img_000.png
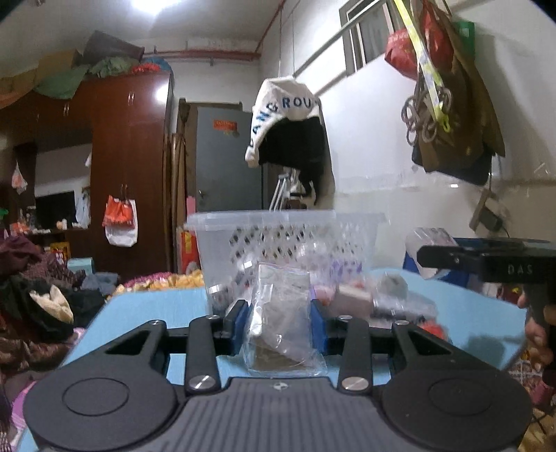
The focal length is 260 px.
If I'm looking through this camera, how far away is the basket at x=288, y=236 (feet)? 1.0 feet
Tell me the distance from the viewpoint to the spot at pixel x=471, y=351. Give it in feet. 0.6 feet
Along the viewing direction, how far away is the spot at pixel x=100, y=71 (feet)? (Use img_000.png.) 5.8 feet
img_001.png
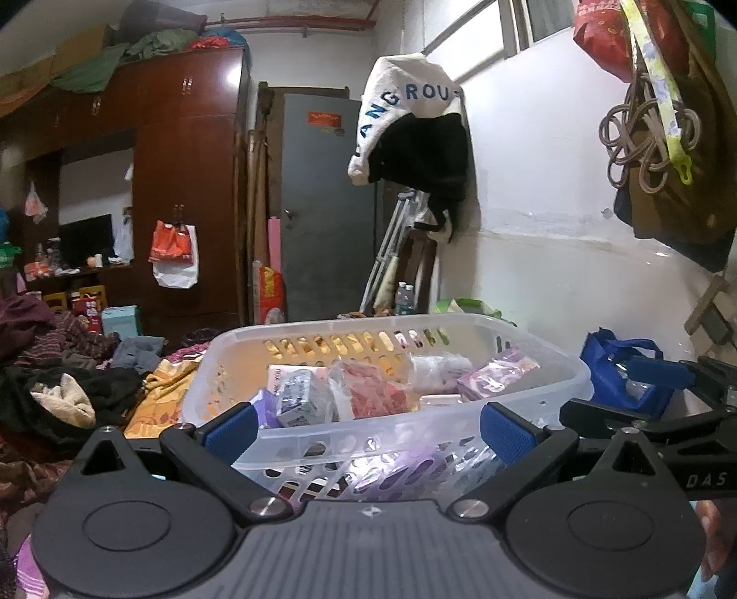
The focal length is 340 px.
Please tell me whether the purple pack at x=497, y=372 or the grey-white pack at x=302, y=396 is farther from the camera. The purple pack
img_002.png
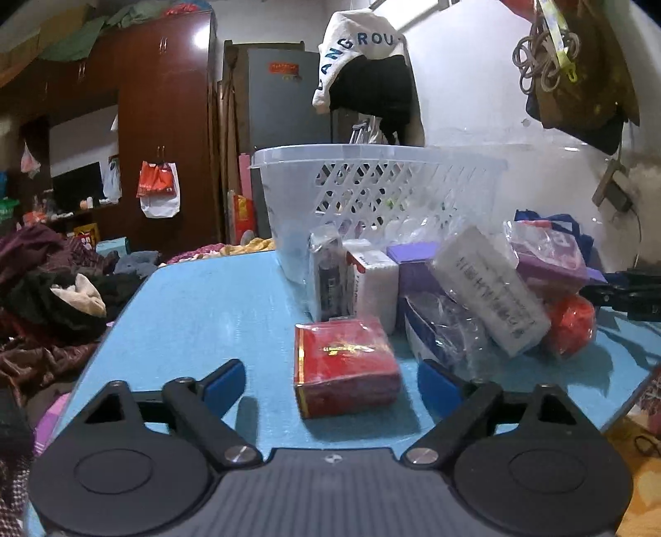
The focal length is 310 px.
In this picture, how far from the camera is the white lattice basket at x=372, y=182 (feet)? 0.9 feet
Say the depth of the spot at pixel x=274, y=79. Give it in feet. 7.3 feet
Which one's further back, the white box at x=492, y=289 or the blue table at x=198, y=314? The blue table
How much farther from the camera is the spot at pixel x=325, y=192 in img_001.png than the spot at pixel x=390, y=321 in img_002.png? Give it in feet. 7.6 feet
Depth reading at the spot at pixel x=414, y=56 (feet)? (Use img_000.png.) 1.9 feet
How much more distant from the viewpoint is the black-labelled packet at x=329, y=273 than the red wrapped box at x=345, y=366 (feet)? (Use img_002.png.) 0.2 feet
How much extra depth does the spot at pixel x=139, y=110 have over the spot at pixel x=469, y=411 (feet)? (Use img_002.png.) 5.5 feet
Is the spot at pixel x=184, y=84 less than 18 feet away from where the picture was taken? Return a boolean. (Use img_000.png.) True
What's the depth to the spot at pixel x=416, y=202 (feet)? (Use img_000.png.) 2.9 feet
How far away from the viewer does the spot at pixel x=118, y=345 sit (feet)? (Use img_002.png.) 0.7 feet
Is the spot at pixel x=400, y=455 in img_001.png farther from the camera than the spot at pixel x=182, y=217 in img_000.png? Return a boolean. False
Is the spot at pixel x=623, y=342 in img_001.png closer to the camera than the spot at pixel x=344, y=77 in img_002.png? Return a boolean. True
